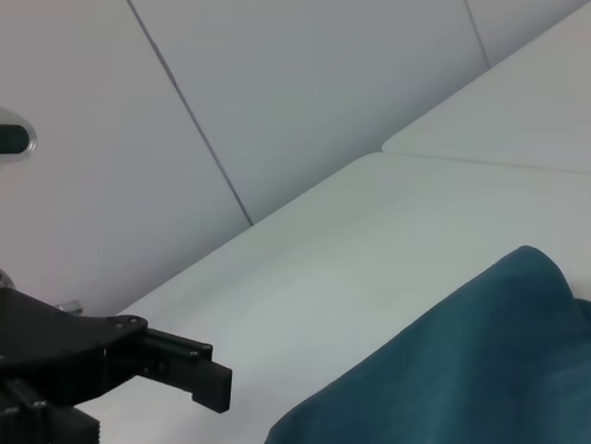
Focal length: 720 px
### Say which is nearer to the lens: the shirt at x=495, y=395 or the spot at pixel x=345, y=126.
the shirt at x=495, y=395

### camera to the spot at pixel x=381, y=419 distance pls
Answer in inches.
16.3 inches

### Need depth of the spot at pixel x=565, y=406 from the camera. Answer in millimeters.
363 millimeters

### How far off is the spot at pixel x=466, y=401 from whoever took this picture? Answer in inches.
15.7 inches

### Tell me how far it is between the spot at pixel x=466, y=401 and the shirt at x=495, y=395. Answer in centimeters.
1.6 centimeters

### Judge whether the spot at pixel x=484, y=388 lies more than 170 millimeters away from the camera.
yep

